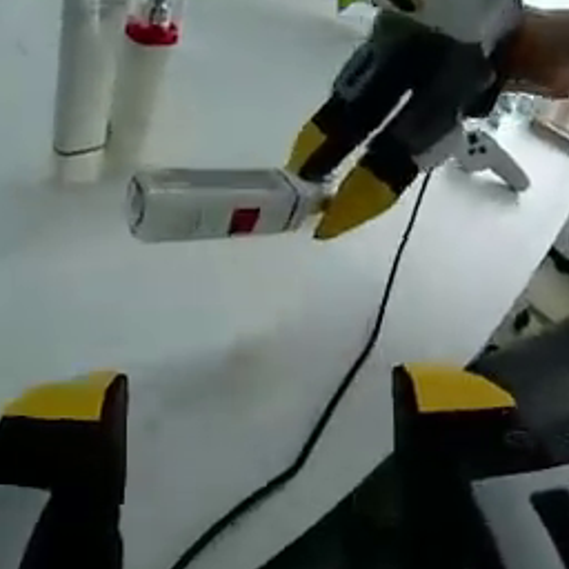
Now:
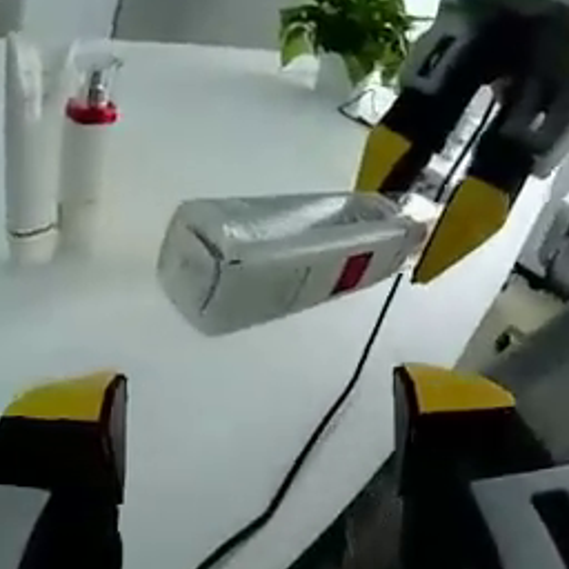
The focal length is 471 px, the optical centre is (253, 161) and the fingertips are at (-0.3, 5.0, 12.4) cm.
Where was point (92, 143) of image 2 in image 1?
[147, 67]
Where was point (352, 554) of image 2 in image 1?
[380, 516]
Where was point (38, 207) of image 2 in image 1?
[88, 127]
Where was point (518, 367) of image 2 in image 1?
[541, 355]
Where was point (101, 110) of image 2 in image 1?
[162, 30]
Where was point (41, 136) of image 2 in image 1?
[96, 55]
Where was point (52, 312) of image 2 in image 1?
[93, 232]
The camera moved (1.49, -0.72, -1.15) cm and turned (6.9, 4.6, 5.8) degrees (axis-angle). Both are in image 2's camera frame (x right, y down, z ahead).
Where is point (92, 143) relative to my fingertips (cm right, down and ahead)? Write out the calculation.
Same point in image 1: (147, 67)
Lens distortion: too large to triangulate
Depth by eye: about 34.9 cm
Right of the camera: about -12.5 cm
Down from the camera: about -1.4 cm
Offset = (right, down, depth) - fingertips = (-12.5, -1.4, 34.9) - (-0.3, 5.0, 12.4) = (-12.2, -6.4, 22.5) cm
Would the fingertips close on that exact spot? no
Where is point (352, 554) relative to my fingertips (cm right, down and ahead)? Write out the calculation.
Same point in image 1: (380, 516)
Lens distortion: too large to triangulate
Depth by eye: about 18.5 cm
Right of the camera: about 5.4 cm
Down from the camera: about 21.4 cm
Offset = (right, down, depth) - fingertips = (5.4, 21.4, 18.5) - (-0.3, 5.0, 12.4) = (5.7, 16.4, 6.1) cm
Would the fingertips close on that exact spot? no
